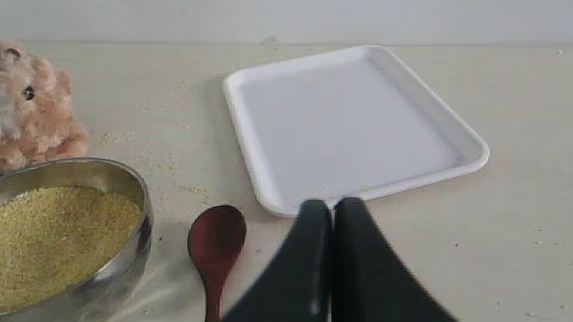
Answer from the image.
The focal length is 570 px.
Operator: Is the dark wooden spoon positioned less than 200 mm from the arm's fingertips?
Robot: No
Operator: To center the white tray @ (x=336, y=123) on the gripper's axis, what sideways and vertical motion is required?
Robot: Right: 6 mm, down: 150 mm
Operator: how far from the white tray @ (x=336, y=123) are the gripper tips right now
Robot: 423 mm
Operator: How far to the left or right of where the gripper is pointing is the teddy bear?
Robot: Left: 232 mm
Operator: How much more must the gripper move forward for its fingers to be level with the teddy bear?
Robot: 299 mm
